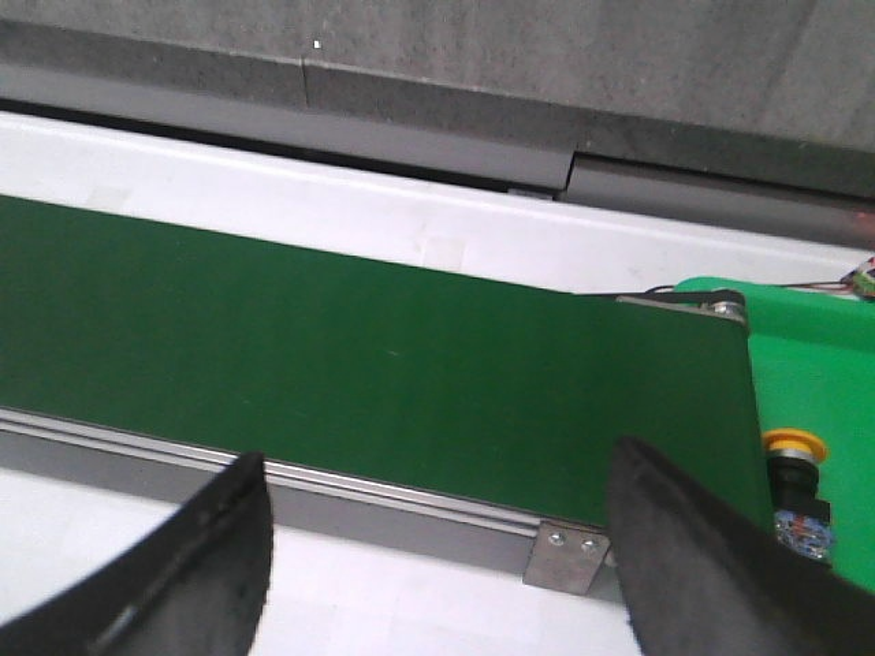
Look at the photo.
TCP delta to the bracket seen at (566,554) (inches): 2.4 right, 6.2 down and 6.8 forward
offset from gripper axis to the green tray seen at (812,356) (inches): 10.3 right and 5.0 down
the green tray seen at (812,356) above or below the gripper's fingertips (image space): above
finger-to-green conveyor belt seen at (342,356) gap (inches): 10.4
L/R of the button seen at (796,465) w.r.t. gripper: right
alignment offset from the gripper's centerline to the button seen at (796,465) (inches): 7.9 right and 5.7 down
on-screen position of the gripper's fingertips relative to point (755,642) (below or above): above
